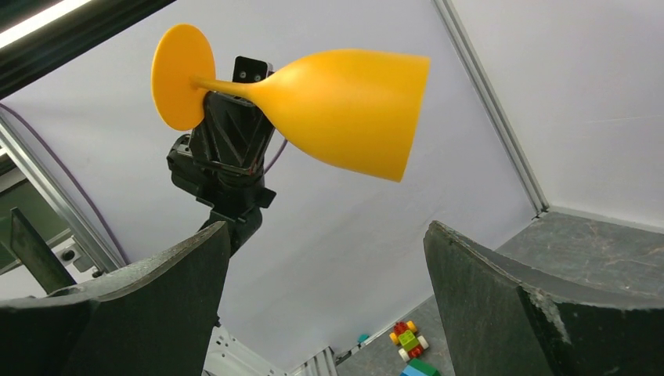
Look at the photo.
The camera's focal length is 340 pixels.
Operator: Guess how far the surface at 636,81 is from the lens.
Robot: 57.1 cm
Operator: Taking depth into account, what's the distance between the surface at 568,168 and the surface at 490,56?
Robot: 33.2 cm
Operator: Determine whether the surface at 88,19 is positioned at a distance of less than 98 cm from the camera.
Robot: no
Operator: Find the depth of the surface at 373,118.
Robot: 19.1 cm
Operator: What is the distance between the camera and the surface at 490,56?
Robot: 82.5 cm
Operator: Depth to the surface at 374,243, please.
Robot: 90.6 cm
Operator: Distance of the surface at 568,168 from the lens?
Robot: 80.8 cm
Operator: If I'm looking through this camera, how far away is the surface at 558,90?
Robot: 71.2 cm
